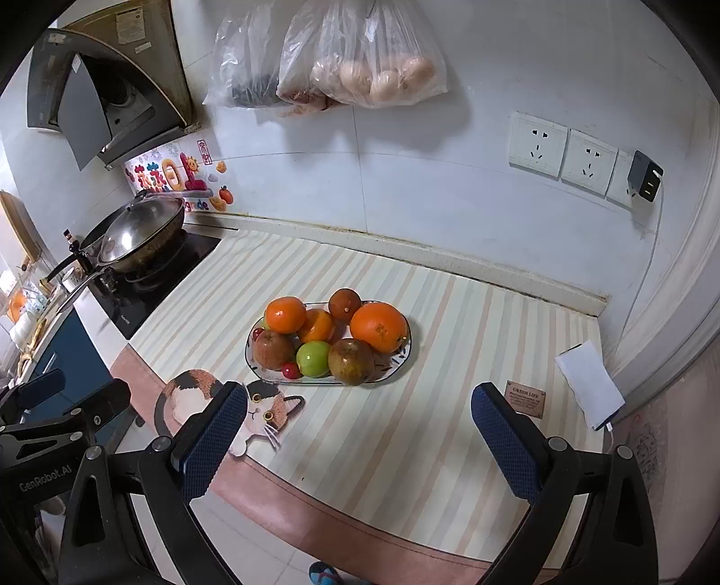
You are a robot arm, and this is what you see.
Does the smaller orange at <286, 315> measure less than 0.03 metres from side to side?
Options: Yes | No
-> No
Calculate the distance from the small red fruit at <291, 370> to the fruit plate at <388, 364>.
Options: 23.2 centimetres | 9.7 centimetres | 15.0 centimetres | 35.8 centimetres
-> 15.0 centimetres
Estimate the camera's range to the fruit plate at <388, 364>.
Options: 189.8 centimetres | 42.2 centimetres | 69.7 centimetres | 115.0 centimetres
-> 42.2 centimetres
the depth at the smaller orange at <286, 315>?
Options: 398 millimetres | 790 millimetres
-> 398 millimetres
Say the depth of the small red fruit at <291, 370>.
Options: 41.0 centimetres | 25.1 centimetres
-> 41.0 centimetres
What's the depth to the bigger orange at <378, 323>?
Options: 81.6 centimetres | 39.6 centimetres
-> 39.6 centimetres
